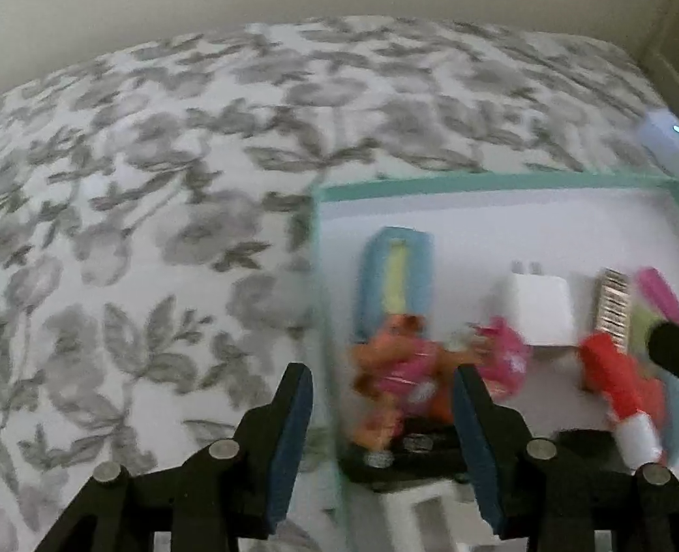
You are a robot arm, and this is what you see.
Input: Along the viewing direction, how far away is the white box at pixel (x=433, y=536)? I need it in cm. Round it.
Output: 15
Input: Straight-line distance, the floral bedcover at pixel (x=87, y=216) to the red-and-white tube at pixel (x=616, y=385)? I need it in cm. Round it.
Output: 36
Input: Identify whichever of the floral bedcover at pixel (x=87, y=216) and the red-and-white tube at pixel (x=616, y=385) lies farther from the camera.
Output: floral bedcover
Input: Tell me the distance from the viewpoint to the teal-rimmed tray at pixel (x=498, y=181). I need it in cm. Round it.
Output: 24
